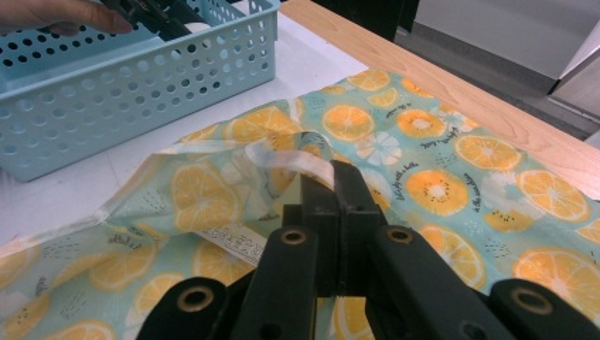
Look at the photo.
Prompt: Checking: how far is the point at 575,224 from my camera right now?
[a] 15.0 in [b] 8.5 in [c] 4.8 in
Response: [b] 8.5 in

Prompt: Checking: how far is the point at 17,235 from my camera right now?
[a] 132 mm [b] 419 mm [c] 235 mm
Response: [c] 235 mm

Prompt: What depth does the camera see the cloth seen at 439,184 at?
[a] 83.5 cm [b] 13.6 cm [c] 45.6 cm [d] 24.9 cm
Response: [d] 24.9 cm

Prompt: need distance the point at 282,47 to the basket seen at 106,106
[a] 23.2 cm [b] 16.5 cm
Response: [a] 23.2 cm

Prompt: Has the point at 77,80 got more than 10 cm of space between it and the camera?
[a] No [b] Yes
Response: [b] Yes

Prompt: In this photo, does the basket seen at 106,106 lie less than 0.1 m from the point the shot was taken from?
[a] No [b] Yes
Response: [a] No

